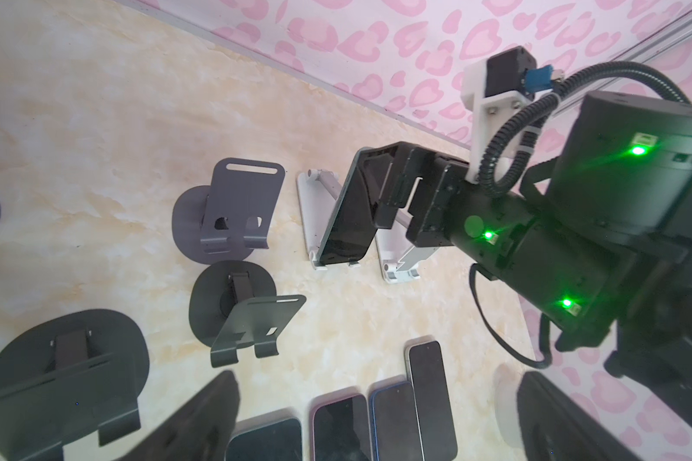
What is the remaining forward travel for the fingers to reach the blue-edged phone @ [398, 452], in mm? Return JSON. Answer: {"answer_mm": 135}
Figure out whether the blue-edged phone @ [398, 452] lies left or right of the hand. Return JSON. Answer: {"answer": "right"}
